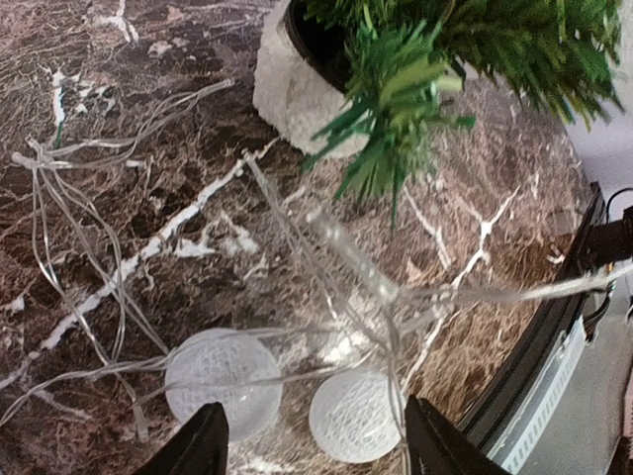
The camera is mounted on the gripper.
Work out how far pixel column 240, row 185 is from the camera's viewpoint. Give it in centimeters.
18.3 cm.
What's the camera's distance to pixel column 197, row 164, in centimeters?
17.5 cm.
For this image, determine the depth of pixel column 492, row 141. Give it in centimeters.
31.4 cm.
Between pixel column 276, row 371 and pixel column 599, row 212, which is nearer the lens?
Pixel column 276, row 371.
depth of pixel column 30, row 197
Give it in centimeters.
13.1 cm.
how far pixel column 30, row 197 from pixel column 197, row 164
Give it in centimeters.
9.4 cm.
how far pixel column 324, row 93 from pixel column 492, row 141
Give it in centimeters.
25.4 cm.
